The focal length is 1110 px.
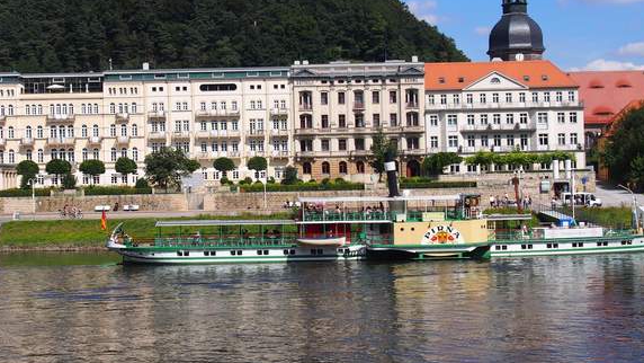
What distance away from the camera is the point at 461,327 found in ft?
139

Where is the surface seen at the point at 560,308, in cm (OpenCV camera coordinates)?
(990, 527, 4675)

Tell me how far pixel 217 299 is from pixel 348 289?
6.57 metres

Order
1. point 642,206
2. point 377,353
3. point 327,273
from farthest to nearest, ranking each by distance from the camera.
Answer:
point 642,206
point 327,273
point 377,353

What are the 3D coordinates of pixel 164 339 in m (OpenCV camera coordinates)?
(-5.81, 5.85, 41.01)

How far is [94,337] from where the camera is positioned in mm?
41405

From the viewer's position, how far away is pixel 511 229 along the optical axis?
72595 mm

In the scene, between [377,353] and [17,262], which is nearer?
[377,353]

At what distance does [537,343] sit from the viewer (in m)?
39.5

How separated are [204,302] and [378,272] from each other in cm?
1361

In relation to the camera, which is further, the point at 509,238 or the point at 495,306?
the point at 509,238

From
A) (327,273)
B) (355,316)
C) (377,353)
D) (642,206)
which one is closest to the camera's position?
(377,353)

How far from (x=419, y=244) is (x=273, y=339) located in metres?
28.1

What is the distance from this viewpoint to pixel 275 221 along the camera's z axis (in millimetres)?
69446

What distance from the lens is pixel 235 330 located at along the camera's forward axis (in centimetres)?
4247

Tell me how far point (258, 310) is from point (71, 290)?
469 inches

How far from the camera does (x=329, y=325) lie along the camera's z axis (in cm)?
4314

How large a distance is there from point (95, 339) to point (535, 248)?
116ft

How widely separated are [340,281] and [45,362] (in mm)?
21676

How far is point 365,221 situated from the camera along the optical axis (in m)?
68.4

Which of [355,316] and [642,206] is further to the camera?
[642,206]

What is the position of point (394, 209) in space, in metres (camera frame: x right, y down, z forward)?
(4.58, 1.74, 70.46)

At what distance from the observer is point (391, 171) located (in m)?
72.2
